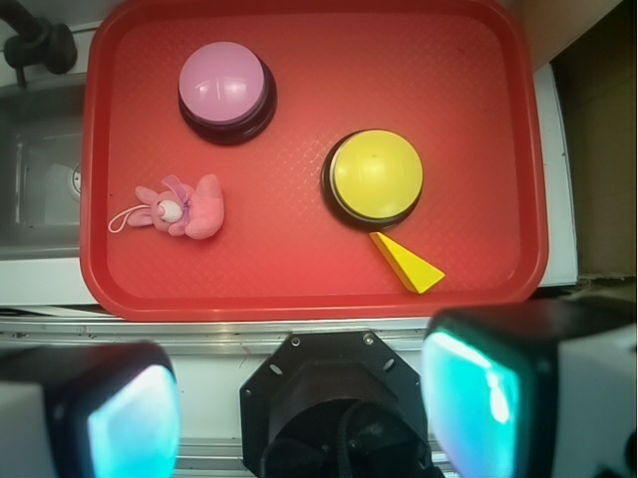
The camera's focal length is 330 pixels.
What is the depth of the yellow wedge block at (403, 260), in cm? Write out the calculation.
Real size ≈ 2.3 cm
Edges: (395, 273), (410, 251)
Size in the image = sqrt((410 - 395)^2 + (273 - 251)^2) = 27 px
Depth = focal length * real size / size in the image = 330 * 2.3 / 27 = 28.1 cm
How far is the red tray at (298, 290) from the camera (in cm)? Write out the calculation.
Real size ≈ 40.7 cm
Edges: (83, 160), (540, 160)
Size in the image = 540 - 83 = 457 px
Depth = focal length * real size / size in the image = 330 * 40.7 / 457 = 29.4 cm
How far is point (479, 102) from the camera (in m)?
0.296
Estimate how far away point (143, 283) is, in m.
0.286
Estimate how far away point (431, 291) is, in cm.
28.7
